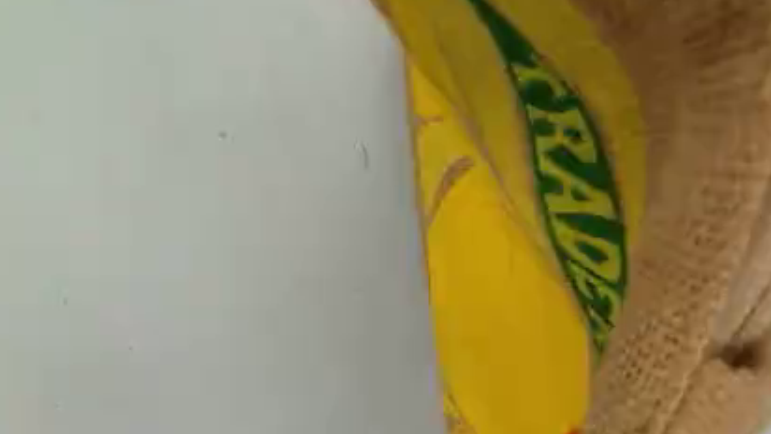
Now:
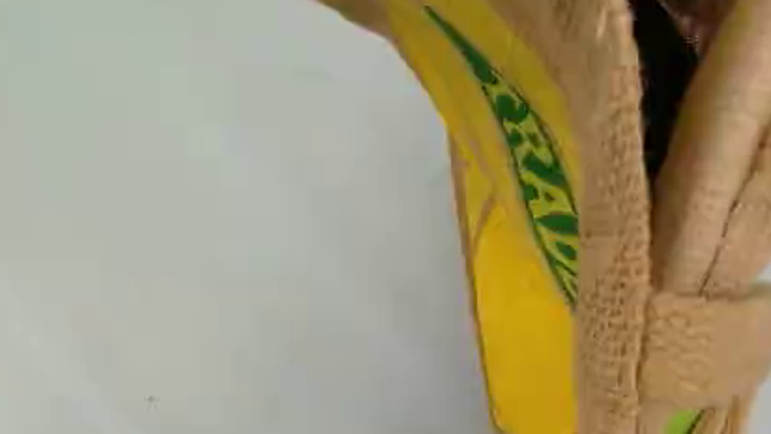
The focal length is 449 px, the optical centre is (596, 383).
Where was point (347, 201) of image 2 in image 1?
[208, 146]
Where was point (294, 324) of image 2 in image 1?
[92, 313]
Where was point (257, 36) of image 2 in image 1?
out of view
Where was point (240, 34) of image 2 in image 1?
out of view
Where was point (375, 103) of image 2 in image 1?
out of view
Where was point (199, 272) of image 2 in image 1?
out of view
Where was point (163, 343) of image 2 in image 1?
out of view
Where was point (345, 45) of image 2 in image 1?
out of view
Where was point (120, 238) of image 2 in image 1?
out of view
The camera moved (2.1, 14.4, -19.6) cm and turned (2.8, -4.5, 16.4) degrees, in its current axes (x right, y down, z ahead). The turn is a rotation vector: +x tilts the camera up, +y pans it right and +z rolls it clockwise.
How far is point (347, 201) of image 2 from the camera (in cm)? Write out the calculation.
Same point in image 1: (208, 146)
Lens distortion: too large to triangulate
Depth ≈ 51.6 cm
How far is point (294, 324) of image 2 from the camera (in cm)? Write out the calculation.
Same point in image 1: (92, 313)
Lens distortion: too large to triangulate
Depth ≈ 55.5 cm
